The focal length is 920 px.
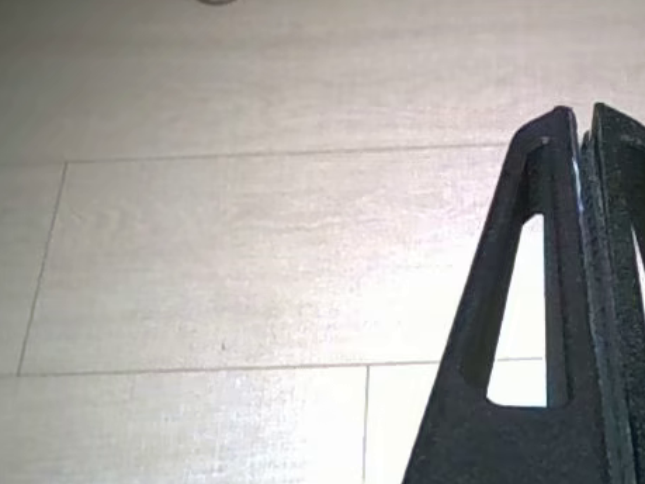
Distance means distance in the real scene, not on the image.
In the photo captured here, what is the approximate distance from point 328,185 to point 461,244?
134 millimetres

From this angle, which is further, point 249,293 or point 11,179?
point 11,179

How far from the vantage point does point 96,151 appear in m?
0.879

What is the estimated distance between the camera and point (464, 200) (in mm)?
778

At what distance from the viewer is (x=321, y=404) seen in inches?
28.84

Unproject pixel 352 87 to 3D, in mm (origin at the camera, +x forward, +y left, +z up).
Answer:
(851, -29, 144)

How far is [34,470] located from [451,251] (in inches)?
14.31

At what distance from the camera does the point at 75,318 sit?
813mm

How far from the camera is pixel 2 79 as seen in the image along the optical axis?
935 millimetres

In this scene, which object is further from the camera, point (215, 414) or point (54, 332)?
point (54, 332)

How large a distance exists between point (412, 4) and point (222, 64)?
0.624ft

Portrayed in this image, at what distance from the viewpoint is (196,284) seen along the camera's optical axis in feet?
2.623

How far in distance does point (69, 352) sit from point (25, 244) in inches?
4.52

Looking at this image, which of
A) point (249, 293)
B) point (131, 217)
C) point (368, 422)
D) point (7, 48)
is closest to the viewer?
point (368, 422)

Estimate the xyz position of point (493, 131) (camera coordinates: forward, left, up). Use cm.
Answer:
(79.9, -15.3, 9.9)

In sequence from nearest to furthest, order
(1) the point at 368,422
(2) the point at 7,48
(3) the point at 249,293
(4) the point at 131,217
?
(1) the point at 368,422 → (3) the point at 249,293 → (4) the point at 131,217 → (2) the point at 7,48

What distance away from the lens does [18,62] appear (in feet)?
3.081

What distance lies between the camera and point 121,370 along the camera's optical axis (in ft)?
2.571

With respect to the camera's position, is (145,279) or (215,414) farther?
(145,279)

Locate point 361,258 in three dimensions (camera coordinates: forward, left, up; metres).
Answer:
(0.778, -0.035, -0.013)

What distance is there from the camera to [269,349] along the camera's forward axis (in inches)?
29.97

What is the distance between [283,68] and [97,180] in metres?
0.194

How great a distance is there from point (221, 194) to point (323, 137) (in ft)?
0.338
